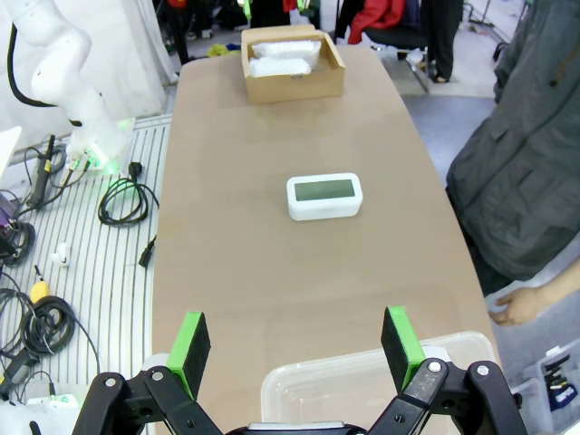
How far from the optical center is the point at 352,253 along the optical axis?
58.4 centimetres

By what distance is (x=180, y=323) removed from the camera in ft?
1.719

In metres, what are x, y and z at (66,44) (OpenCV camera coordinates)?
(-0.540, -0.434, 0.577)

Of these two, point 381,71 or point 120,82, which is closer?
point 381,71

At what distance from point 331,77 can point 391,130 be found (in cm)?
19.7

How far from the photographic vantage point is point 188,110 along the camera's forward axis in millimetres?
793

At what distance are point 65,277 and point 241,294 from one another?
526mm

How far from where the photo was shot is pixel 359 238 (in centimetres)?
59.7

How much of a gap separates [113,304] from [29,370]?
30.7cm

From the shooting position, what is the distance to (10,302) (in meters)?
0.660

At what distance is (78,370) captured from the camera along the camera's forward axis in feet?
1.938

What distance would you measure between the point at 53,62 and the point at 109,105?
150.5 cm

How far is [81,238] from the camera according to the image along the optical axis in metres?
0.768

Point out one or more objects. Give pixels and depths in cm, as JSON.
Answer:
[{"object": "bundles", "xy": [285, 56], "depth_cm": 79.9}, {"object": "clock", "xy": [323, 197], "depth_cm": 60.5}, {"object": "bin", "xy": [345, 362], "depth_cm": 39.4}, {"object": "box", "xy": [291, 83], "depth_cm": 75.0}]

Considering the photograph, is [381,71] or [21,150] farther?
[21,150]

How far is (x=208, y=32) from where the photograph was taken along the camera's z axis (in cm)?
254.5

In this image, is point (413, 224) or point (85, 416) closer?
point (85, 416)

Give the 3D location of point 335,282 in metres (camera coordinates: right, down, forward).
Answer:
(0.078, 0.099, 0.557)
